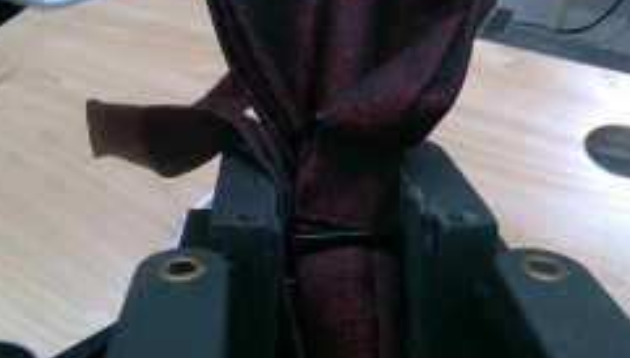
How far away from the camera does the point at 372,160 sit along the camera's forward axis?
9.3 cm

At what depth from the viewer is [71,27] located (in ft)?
1.730

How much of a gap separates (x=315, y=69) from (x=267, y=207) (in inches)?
1.03

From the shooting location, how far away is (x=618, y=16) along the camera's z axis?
1.647m

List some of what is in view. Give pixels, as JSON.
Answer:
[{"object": "dark red bow tie", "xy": [346, 35]}]

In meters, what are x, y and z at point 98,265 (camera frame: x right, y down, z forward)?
(-0.133, 0.053, 0.344)

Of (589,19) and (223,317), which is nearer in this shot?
(223,317)

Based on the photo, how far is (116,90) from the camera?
0.457 m

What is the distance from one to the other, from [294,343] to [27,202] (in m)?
0.353

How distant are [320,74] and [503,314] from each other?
0.046m

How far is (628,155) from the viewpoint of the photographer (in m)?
0.380

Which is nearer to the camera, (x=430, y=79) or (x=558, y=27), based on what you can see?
(x=430, y=79)

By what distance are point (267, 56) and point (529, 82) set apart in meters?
0.385

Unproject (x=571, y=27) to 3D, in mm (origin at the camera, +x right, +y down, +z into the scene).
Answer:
(730, -435, 1641)

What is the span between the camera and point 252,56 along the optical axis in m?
0.092

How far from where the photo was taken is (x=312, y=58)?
0.306 ft

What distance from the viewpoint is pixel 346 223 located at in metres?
0.093

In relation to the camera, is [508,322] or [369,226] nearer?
[508,322]
